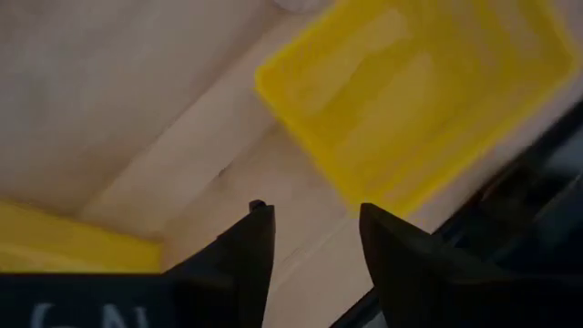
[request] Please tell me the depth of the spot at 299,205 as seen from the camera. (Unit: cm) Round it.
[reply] 23 centimetres
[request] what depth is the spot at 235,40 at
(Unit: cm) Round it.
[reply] 20 centimetres
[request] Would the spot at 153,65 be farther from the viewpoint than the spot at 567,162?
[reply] no
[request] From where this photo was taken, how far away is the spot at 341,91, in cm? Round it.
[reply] 21 centimetres
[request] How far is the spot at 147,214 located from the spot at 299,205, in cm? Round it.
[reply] 11 centimetres
